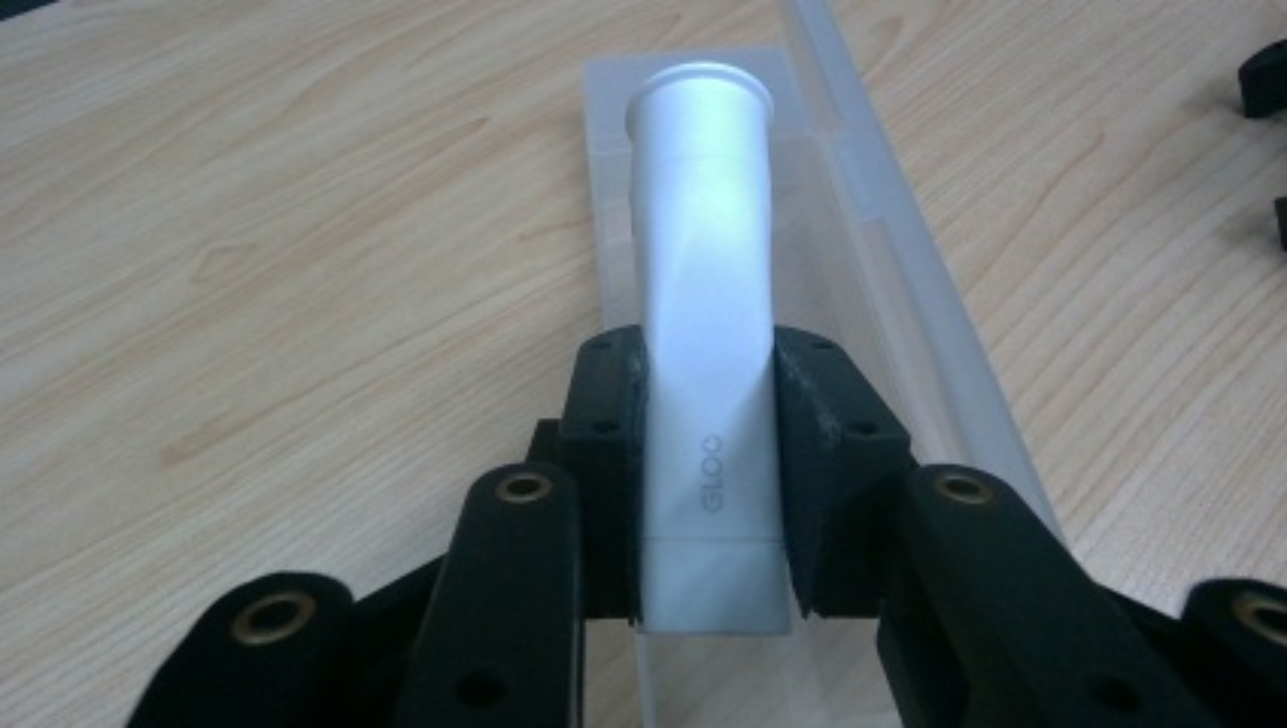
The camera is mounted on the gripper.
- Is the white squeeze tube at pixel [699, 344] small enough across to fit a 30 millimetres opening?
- Yes.
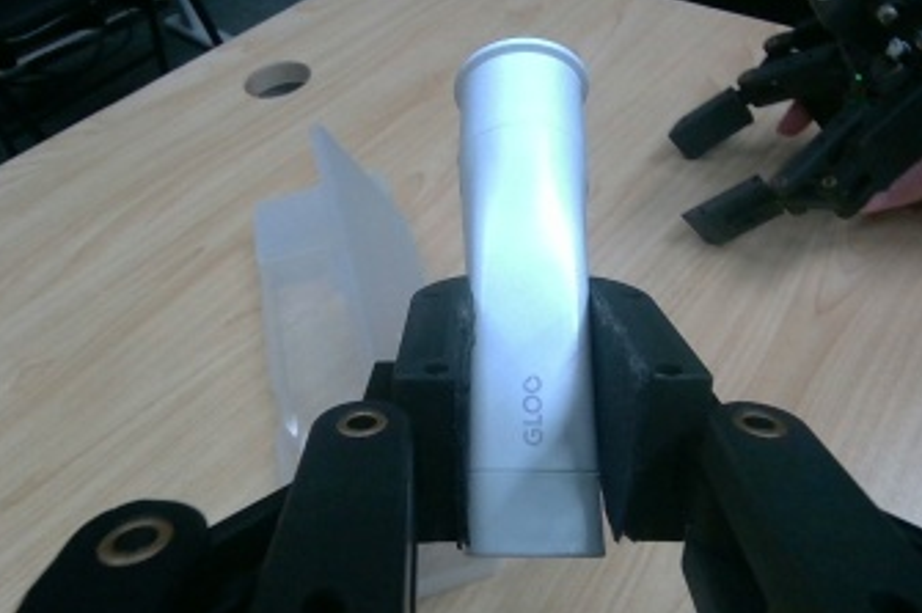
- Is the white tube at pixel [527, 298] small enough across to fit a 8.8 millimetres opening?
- No.
